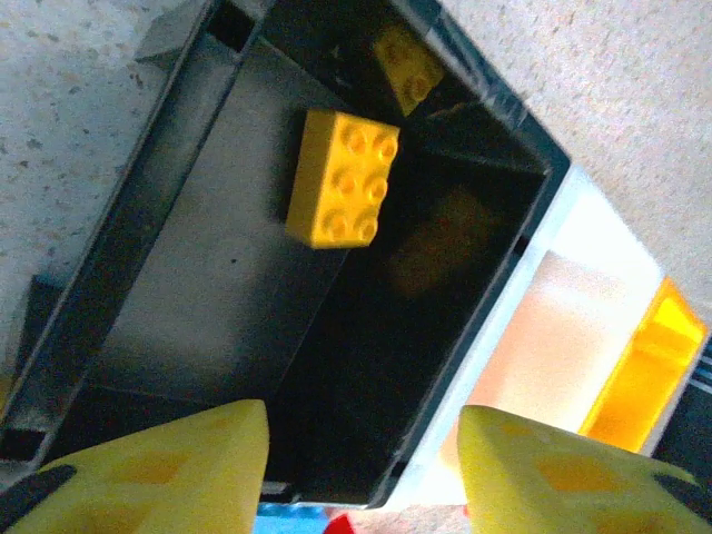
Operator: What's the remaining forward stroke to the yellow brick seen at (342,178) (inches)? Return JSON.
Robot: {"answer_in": 3.5}
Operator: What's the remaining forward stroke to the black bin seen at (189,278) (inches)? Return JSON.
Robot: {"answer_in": 3.1}
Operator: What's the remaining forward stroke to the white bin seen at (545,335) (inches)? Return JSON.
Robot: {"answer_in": 5.6}
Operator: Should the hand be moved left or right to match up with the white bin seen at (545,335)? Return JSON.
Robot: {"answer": "right"}
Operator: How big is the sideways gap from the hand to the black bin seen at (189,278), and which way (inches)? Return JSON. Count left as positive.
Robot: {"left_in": 2.6}
